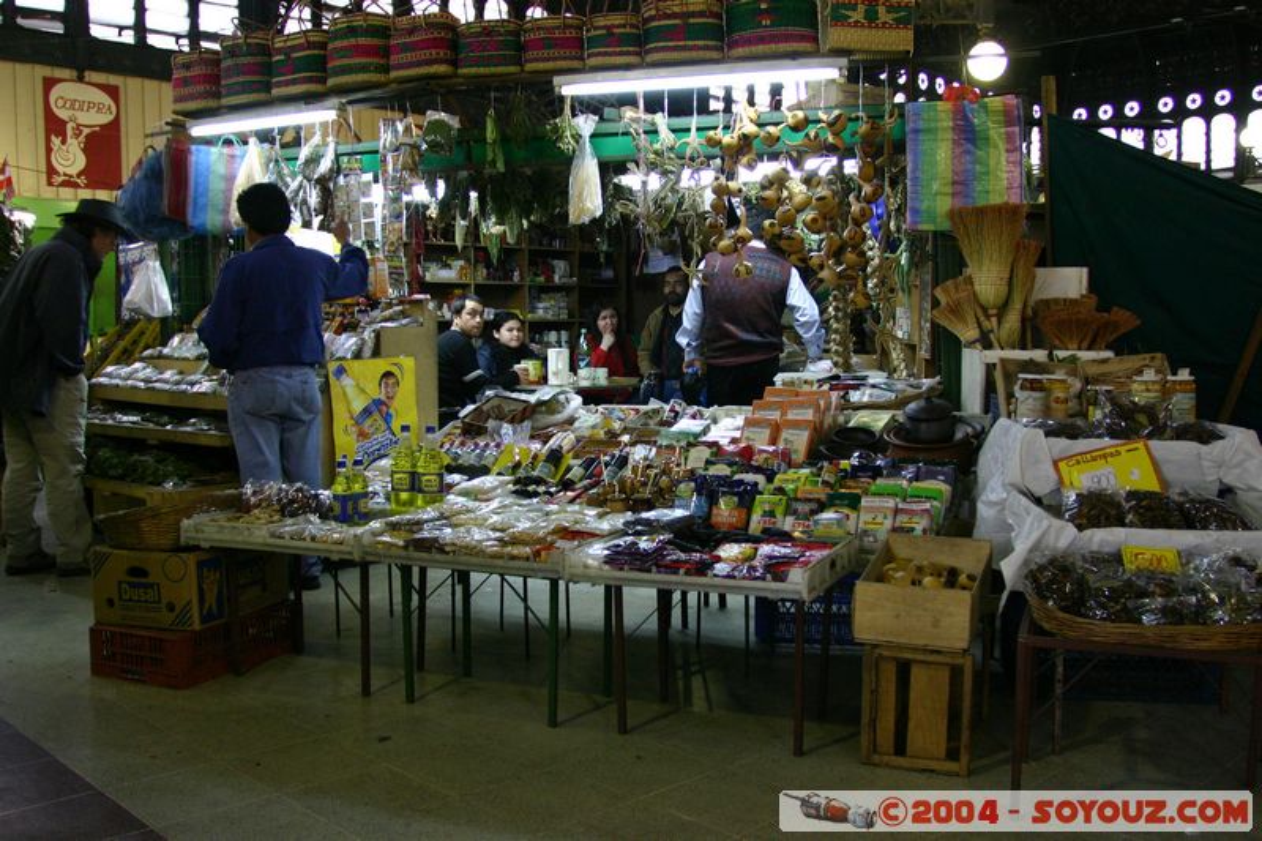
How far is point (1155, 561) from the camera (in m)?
3.568
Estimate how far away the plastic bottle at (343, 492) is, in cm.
450.0
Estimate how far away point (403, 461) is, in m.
4.828
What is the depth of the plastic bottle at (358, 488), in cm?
452.7
